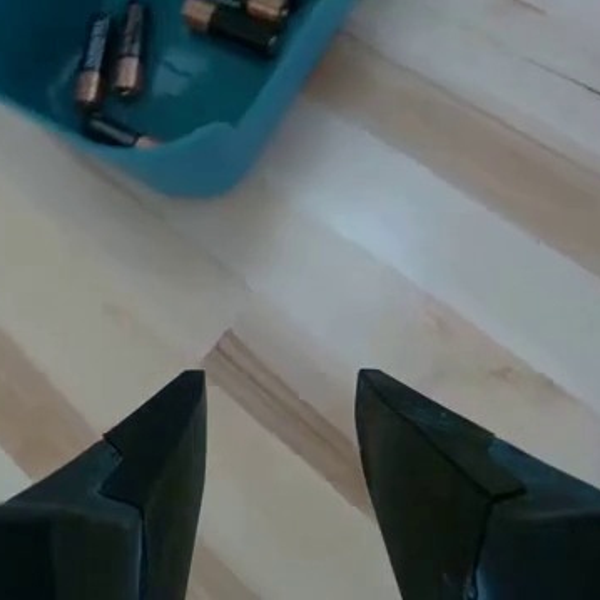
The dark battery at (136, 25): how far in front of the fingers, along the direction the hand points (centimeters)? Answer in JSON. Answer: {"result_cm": 20.4}
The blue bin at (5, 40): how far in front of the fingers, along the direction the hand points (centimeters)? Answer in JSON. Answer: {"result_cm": 19.0}
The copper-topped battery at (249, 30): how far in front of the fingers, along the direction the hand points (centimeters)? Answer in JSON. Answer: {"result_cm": 18.5}
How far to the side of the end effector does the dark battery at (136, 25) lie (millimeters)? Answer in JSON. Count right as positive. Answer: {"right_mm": -56}
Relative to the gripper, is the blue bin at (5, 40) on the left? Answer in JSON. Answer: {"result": true}
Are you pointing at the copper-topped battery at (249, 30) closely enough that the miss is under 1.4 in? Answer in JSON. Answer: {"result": false}
